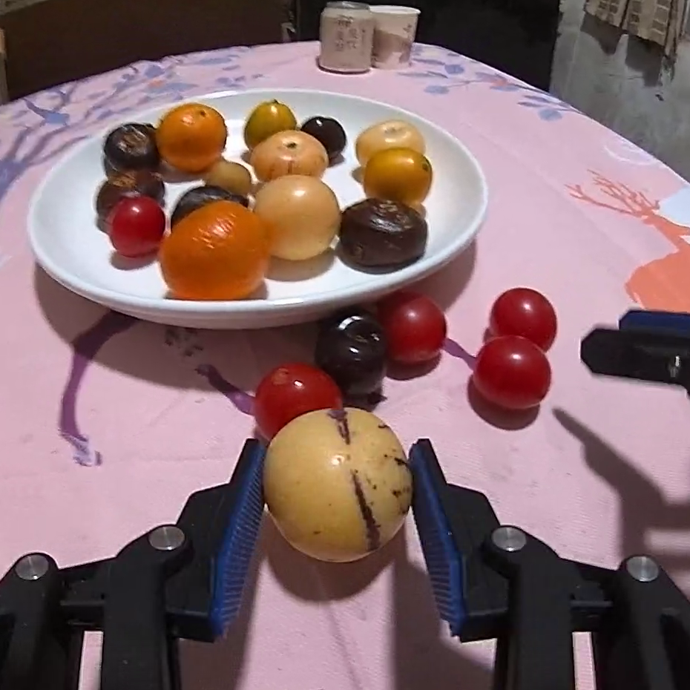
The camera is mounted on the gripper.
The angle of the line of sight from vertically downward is 42 degrees.
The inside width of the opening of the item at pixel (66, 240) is 9.5 inches.
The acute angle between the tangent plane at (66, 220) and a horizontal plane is 47 degrees.
